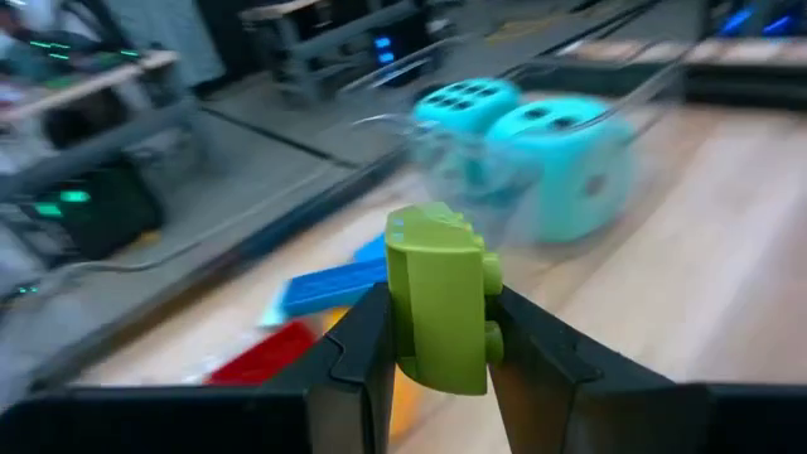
Question: Teleop here, how wide is the lime-green building block at <438, 300> so I can set the jaws? Measure in cm.
Answer: 2.1

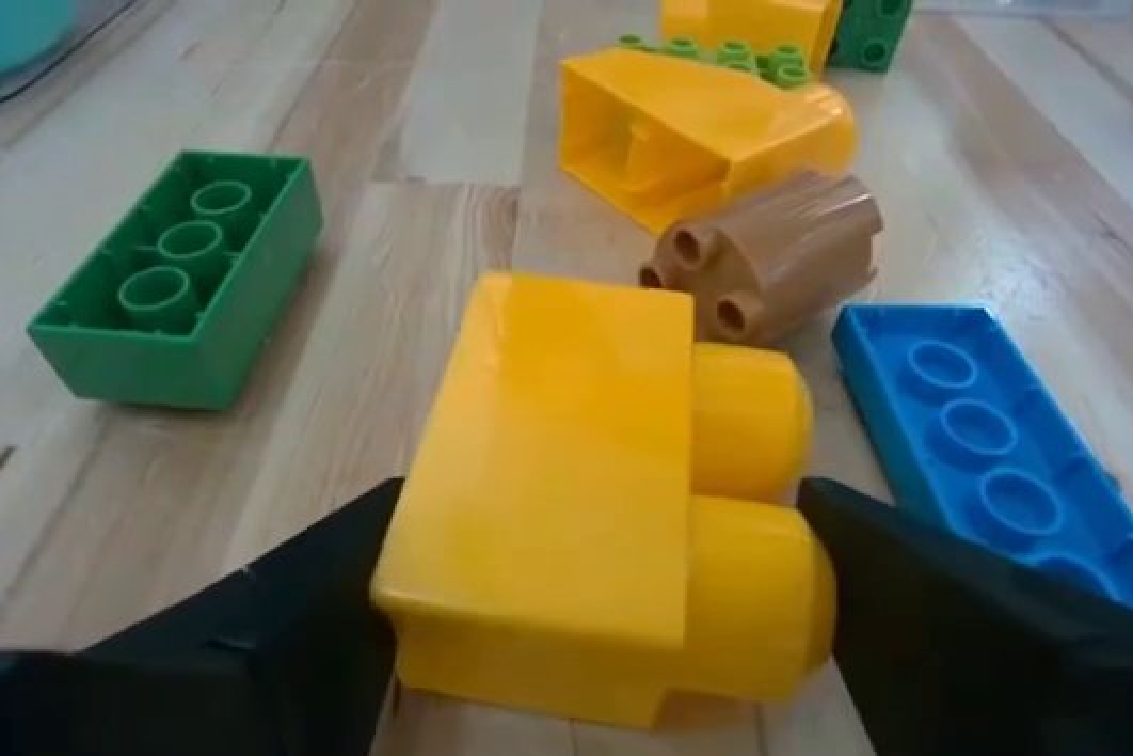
Question: Teleop here, how wide is the yellow block at <589, 513> so I can set the jaws? Measure in cm.
Answer: 5.5

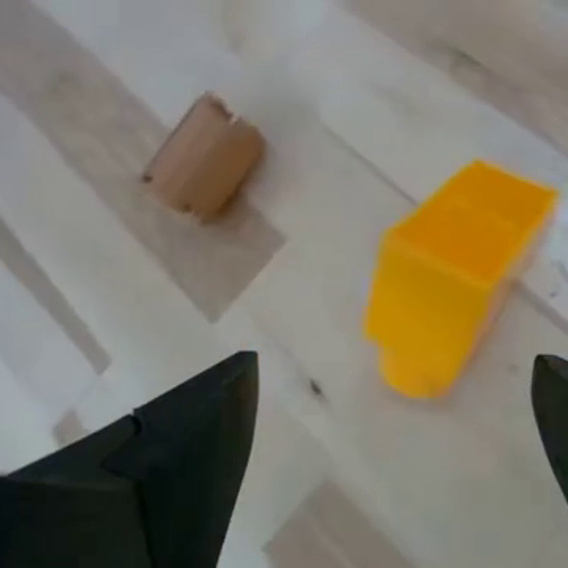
Question: Teleop here, how wide is the orange block at <452, 270> so I can set the jaws? Measure in cm.
Answer: 3.5

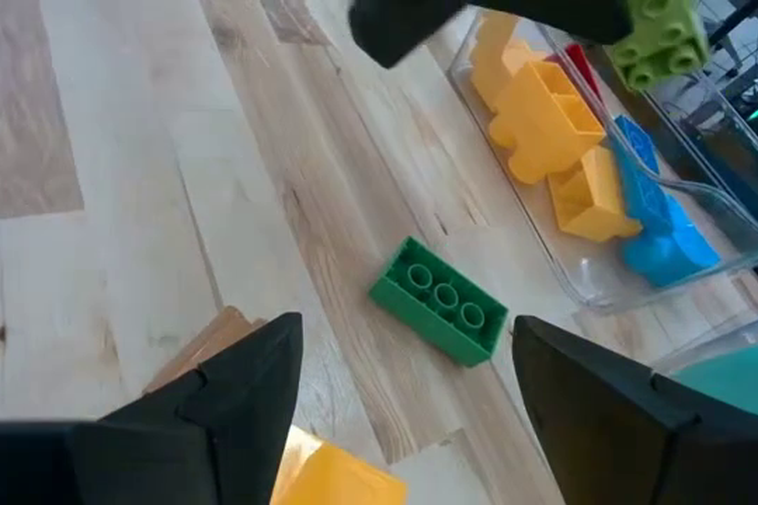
Question: Teleop here, how wide is the dark green brick at <440, 321> so I can set the jaws? Measure in cm.
Answer: 3.7

